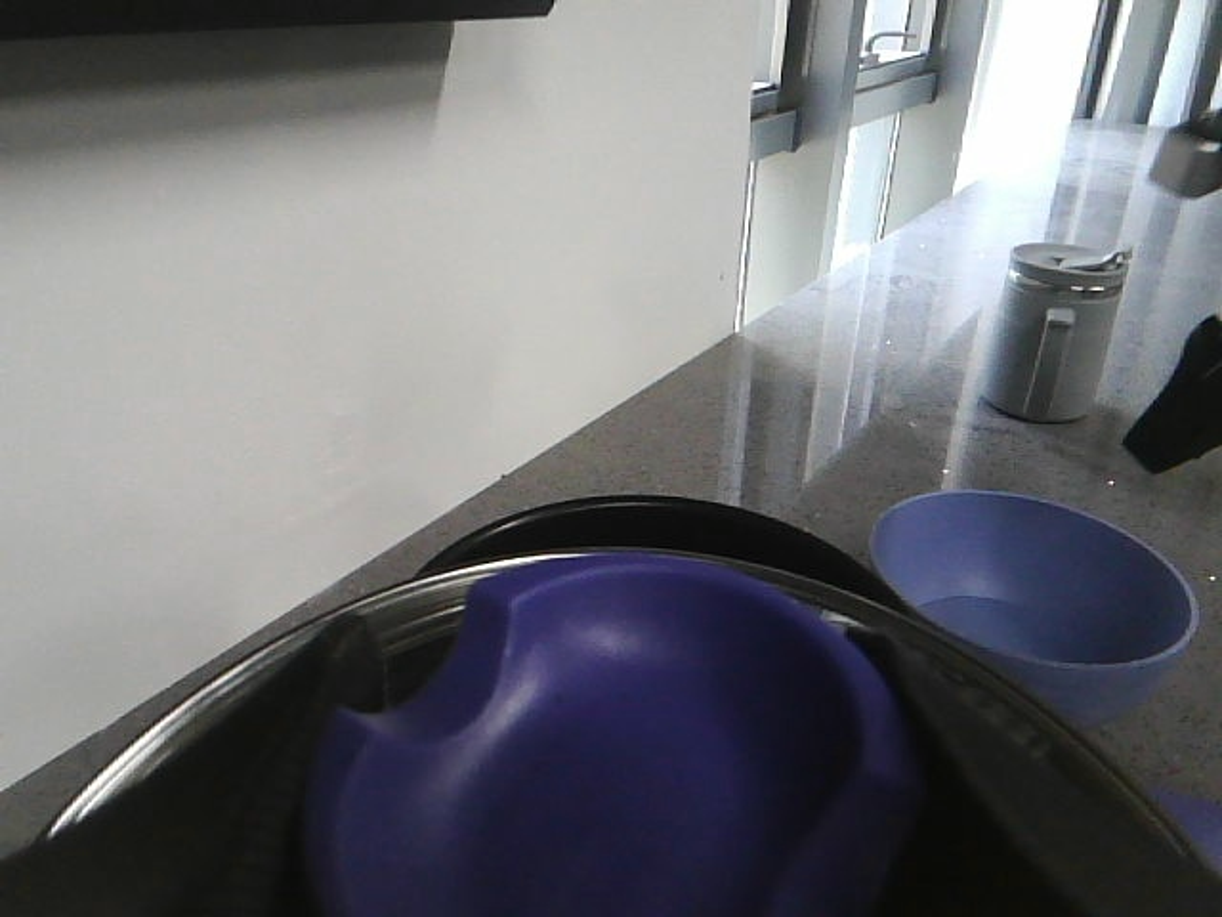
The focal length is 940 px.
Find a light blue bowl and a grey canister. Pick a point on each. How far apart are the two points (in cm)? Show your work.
Light blue bowl: pixel (1054, 593), depth ≈ 51.1 cm
Grey canister: pixel (1054, 323), depth ≈ 70.7 cm
Offset across the image ≈ 18.9 cm
Depth offset = 70.7 - 51.1 = 19.6 cm
Distance = √(offset across the image² + depth offset²) = √(18.9² + 19.6²) = 27.2 cm
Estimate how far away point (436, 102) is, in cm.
50.1
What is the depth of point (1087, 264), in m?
0.721
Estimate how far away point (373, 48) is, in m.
0.458
